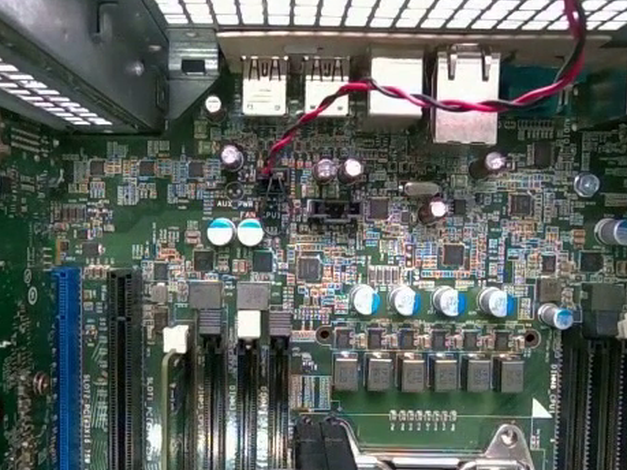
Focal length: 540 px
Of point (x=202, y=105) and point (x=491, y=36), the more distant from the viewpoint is point (x=202, y=105).
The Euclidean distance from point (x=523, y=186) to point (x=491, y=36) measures 2.2 inches.
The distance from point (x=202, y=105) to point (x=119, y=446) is 4.3 inches.
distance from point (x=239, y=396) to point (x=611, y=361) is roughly 4.6 inches
